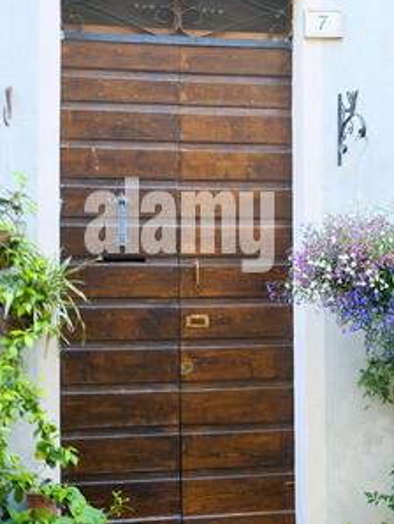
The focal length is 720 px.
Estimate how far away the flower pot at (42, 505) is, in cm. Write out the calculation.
Edge pixels: (26, 503), (59, 508)
True size ≈ 14.0 cm
Size in pixels = √((59 - 26)² + (508 - 503)²) = 33 px
Distance = focal length × true size / size in pixels = 720 × 14.0 / 33 = 305.5 cm
